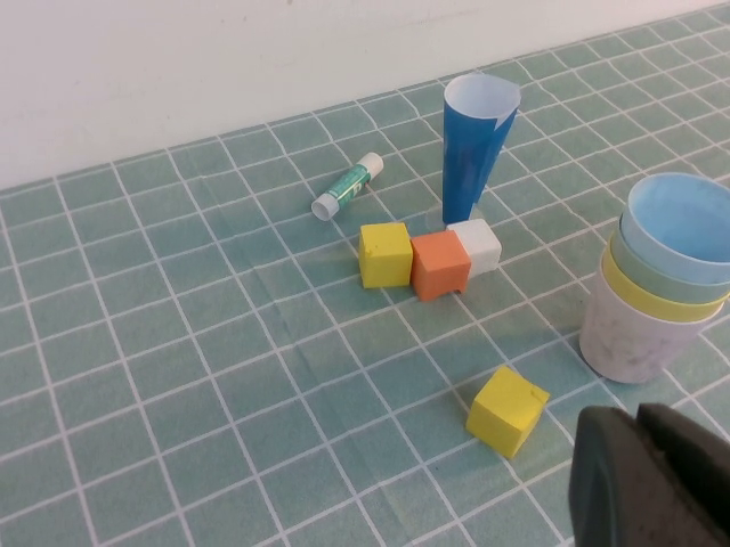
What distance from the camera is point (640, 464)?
92 millimetres

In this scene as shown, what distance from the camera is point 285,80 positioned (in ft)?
2.146

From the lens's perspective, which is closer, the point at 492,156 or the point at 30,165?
the point at 492,156

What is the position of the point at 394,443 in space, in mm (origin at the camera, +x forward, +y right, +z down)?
(447, 17, 105)

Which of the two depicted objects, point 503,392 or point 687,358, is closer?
point 503,392

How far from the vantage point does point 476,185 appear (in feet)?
1.760

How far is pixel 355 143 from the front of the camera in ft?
2.159

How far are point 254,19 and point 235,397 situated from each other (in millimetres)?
332

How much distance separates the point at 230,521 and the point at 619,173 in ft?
1.520

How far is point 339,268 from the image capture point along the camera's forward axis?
1.797 feet

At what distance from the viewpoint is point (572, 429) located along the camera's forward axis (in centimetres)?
46.2

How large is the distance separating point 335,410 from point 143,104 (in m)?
0.325

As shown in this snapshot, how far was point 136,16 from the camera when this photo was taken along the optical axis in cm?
54.9

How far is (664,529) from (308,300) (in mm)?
453

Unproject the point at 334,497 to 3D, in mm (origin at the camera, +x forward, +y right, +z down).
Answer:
(421, -19, 131)

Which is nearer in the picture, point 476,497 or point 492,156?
point 476,497

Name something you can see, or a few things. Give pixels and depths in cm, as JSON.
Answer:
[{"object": "pale green cup", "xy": [651, 270], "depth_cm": 40.2}]

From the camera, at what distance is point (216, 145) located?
0.643 metres
